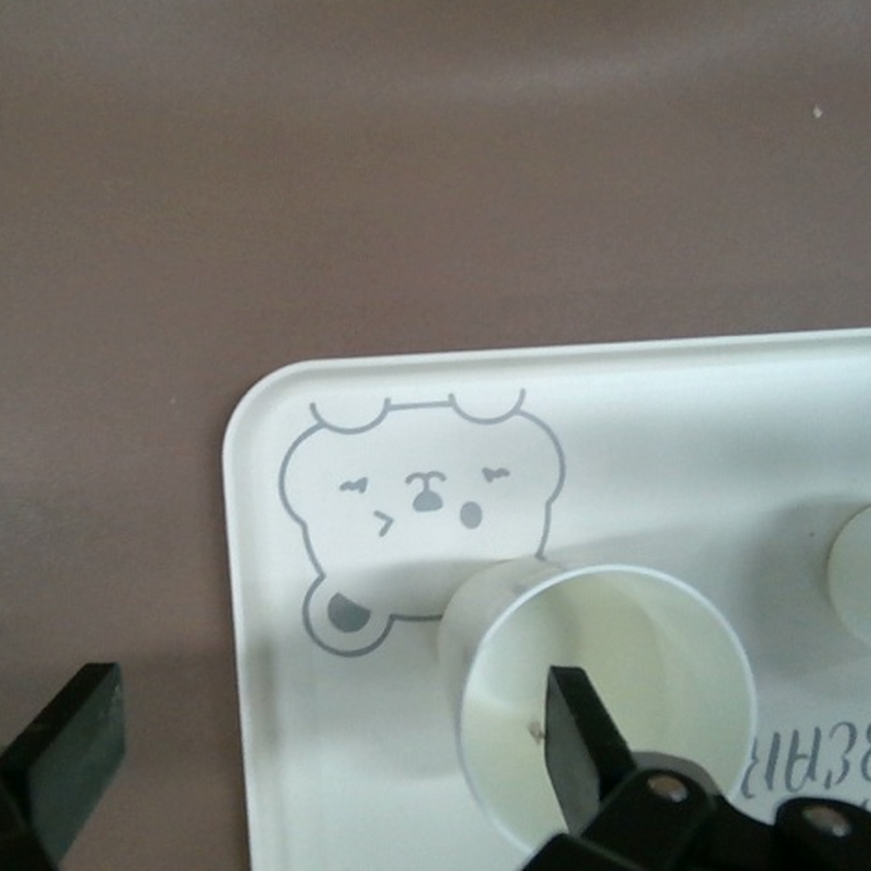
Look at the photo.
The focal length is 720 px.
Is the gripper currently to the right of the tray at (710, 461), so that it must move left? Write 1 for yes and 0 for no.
0

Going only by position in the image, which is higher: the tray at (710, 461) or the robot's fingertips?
The tray at (710, 461).

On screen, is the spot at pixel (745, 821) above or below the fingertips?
Below.

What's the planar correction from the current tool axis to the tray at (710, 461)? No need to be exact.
13cm right, 4cm up.

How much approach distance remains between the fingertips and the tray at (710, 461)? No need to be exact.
11cm forward.

